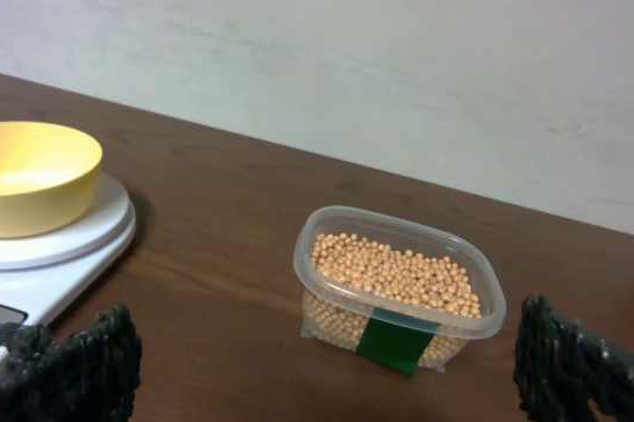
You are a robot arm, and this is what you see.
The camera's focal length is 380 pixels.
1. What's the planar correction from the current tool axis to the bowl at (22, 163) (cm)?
left by 25.9; down by 2.9
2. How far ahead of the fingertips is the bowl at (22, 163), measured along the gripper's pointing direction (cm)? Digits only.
24.0
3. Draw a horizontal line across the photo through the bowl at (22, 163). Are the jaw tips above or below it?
Below.
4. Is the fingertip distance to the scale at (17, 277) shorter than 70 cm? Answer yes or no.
Yes.
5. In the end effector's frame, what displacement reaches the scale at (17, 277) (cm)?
left by 21.8; down by 8.5; forward by 15.1
